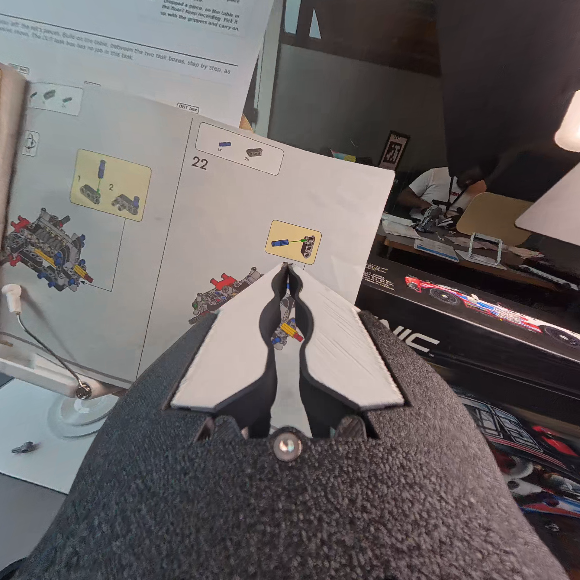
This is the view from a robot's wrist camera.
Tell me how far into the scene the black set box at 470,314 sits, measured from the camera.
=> About 17.1 cm.
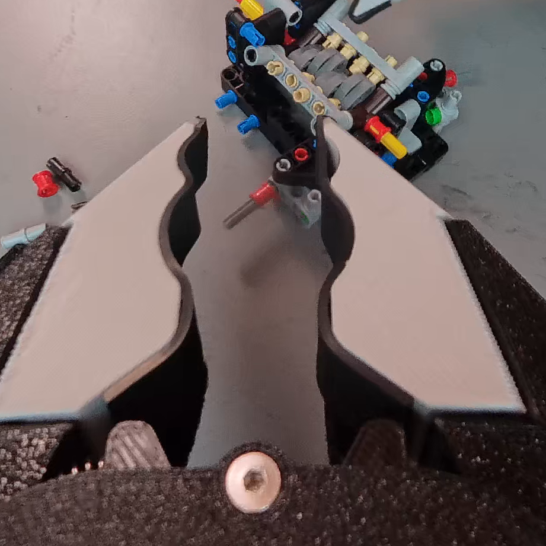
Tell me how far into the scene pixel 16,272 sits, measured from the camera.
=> About 8.5 cm.
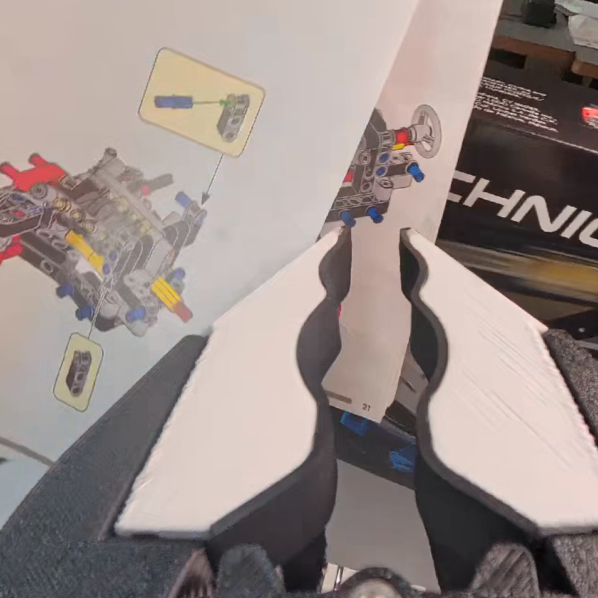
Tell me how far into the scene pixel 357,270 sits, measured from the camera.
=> About 17.8 cm.
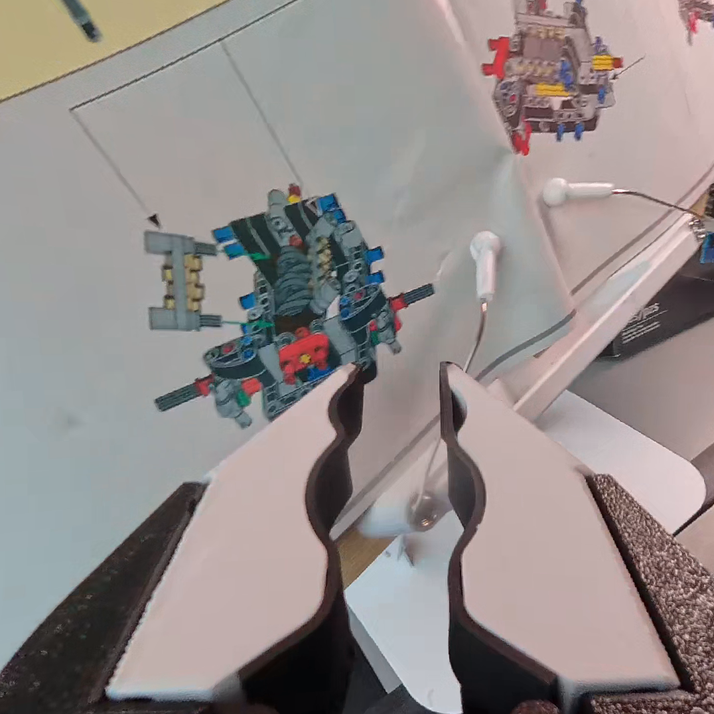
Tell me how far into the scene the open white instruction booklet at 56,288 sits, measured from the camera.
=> About 14.0 cm.
